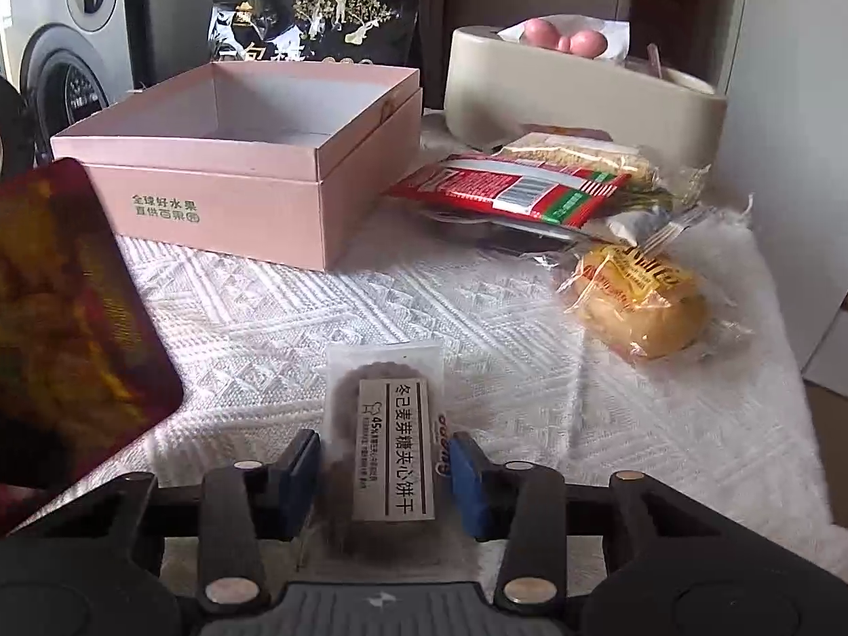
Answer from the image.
To fit around the white label at <392, 478>, the fingers should spread 21 millimetres.
The depth of the pink cardboard box at <267, 162> is 226 millimetres.
